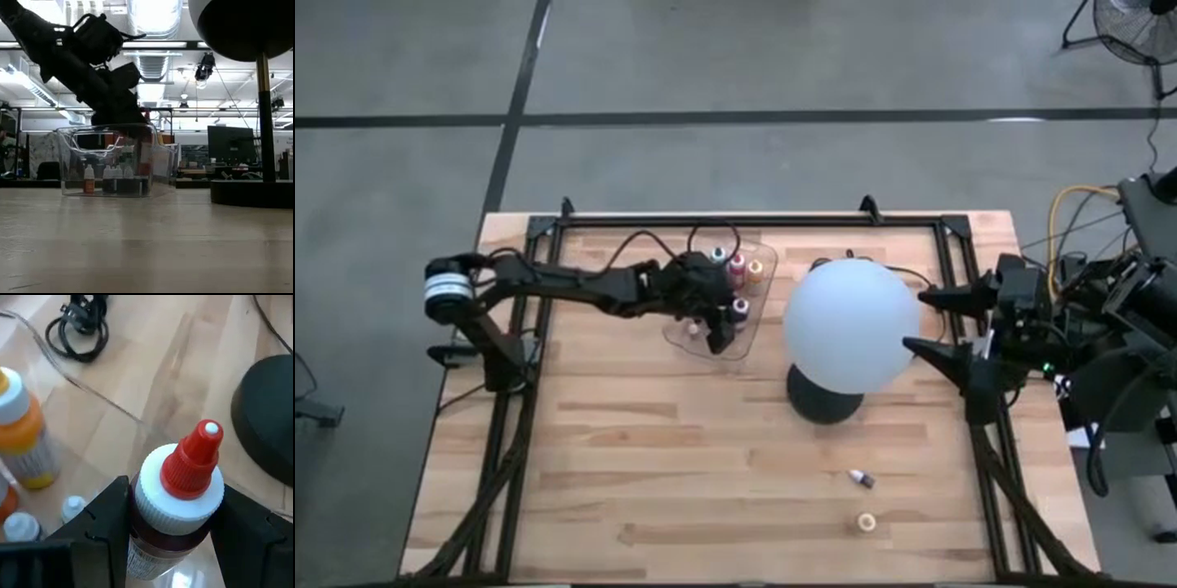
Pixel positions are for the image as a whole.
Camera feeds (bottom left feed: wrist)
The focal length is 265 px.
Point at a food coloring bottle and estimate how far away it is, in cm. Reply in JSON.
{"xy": [180, 486], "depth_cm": 7.8}
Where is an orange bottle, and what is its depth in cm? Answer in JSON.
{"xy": [8, 417], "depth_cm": 12.8}
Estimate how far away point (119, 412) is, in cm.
25.1
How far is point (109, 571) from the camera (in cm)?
6.1
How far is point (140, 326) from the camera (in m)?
0.317
